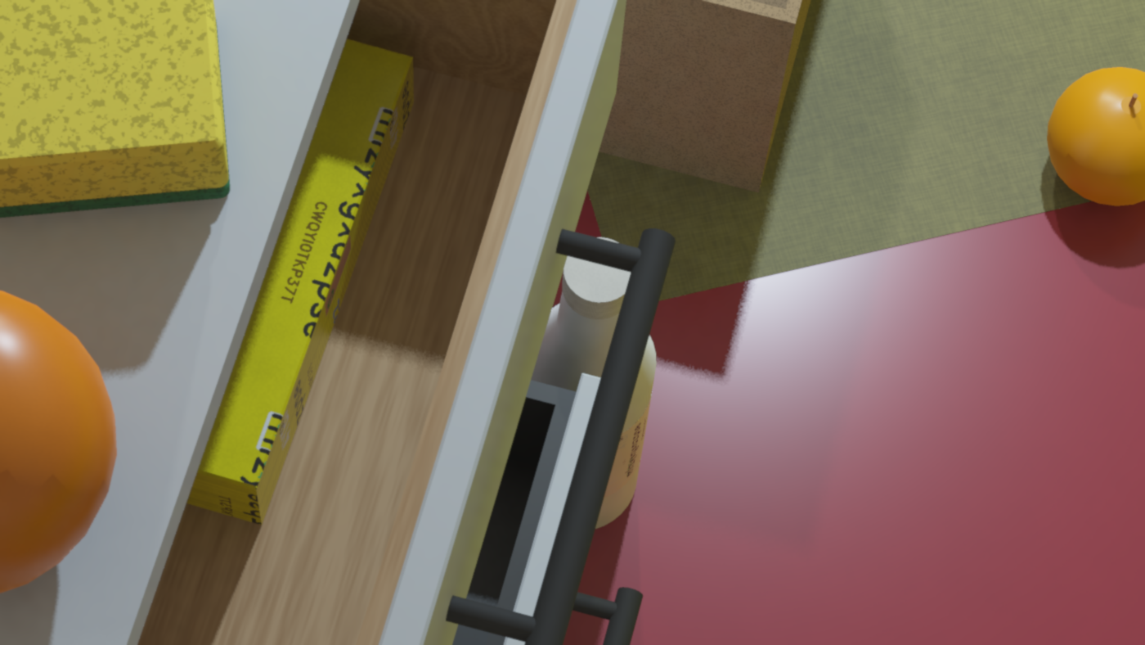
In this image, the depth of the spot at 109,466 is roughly seventy-eight centimetres.
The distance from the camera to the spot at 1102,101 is one hundred forty-six centimetres.
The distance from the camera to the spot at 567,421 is one hundred twenty-two centimetres.
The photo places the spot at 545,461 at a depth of one hundred twenty-two centimetres.
